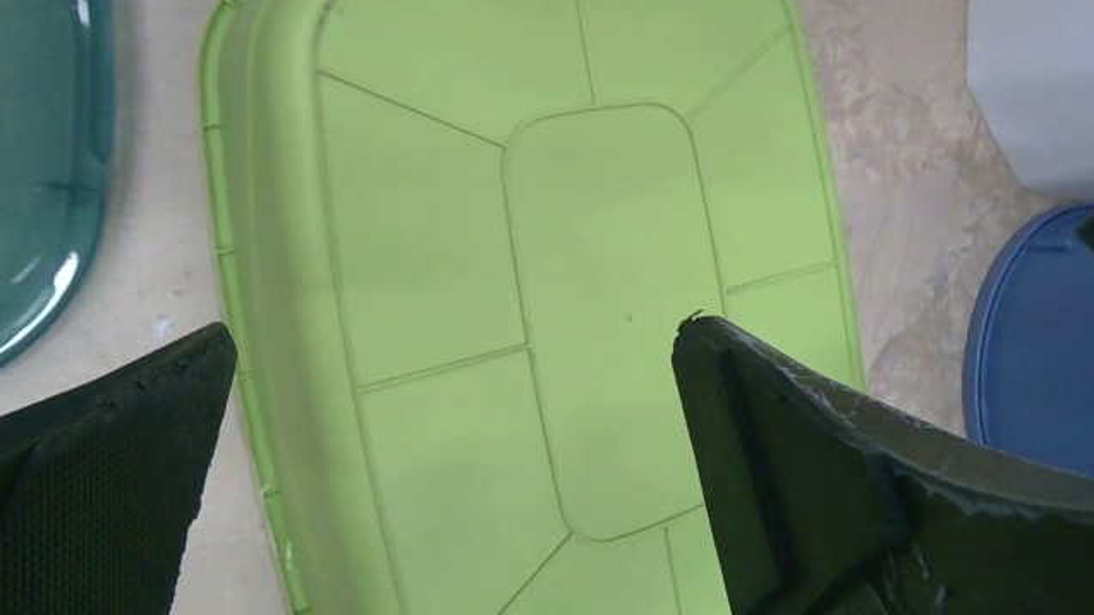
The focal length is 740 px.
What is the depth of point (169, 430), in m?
0.12
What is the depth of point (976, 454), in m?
0.08
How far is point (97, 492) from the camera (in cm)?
9.5
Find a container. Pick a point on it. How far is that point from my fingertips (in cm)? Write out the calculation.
Where the fingertips would meet: at (466, 334), depth ≈ 14.8 cm
Container: at (517, 150), depth ≈ 26.7 cm
Ahead = object depth - fingertip depth = 26.7 - 14.8 = 11.9 cm
Right of the fingertips ≈ 1.2 cm
Down from the fingertips ≈ -4.6 cm
Total distance = √(ahead² + right² + down²) = √(11.9² + 1.2² + (-4.6)²) = 12.8 cm
